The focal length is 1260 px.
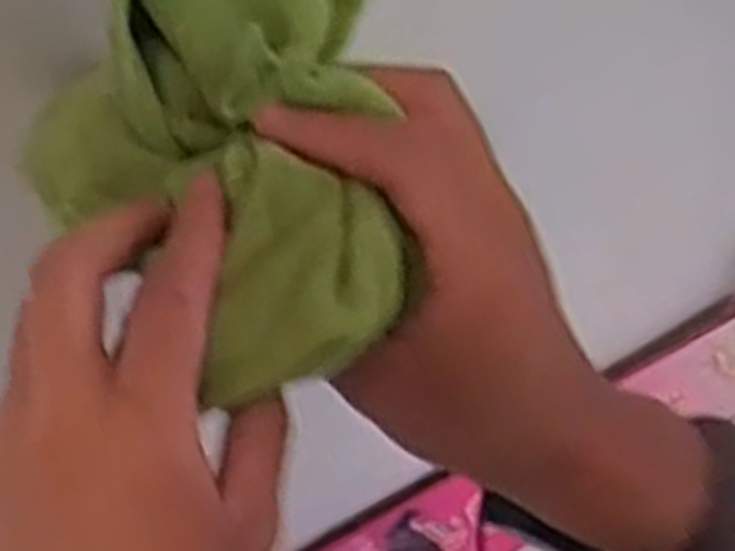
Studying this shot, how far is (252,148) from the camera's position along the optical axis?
340mm

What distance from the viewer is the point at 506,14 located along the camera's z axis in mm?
1024

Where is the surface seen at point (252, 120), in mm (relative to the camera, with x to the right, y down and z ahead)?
(-32, -43, 346)

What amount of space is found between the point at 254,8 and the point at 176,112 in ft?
0.131

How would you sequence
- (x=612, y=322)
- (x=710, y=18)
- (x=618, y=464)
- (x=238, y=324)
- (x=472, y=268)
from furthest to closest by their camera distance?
(x=612, y=322) → (x=710, y=18) → (x=618, y=464) → (x=472, y=268) → (x=238, y=324)

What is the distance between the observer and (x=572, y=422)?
39.0 cm

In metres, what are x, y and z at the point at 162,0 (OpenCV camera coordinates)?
(-0.058, -0.078, 0.353)

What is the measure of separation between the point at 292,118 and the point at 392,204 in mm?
36

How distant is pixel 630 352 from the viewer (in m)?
1.156

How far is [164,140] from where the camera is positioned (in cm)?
36.1

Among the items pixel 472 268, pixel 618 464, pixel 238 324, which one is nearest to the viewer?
pixel 238 324

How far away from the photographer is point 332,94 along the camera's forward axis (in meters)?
0.343

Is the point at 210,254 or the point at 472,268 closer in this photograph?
the point at 210,254

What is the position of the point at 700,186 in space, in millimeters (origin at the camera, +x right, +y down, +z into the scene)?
(260, -71, 1052)

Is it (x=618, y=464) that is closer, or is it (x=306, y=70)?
(x=306, y=70)

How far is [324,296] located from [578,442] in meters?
0.106

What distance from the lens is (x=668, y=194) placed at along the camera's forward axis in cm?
105.6

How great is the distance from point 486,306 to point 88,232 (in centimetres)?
11.4

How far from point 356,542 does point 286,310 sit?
0.705 meters

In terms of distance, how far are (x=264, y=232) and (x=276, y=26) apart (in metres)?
0.079

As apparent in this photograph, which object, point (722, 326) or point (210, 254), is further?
point (722, 326)

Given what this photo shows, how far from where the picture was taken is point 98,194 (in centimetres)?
37.5

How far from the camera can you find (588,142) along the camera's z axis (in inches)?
41.10
